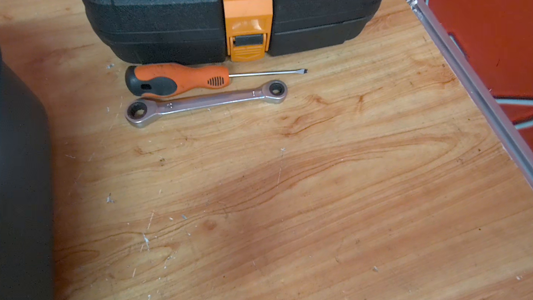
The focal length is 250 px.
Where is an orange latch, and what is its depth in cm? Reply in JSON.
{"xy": [247, 9], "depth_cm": 18.8}
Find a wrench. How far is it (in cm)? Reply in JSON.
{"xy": [144, 111], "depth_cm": 21.4}
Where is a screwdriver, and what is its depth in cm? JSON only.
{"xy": [159, 80], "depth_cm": 20.5}
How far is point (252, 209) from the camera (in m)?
0.198
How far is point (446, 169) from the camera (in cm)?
21.5
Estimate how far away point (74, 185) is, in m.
0.199
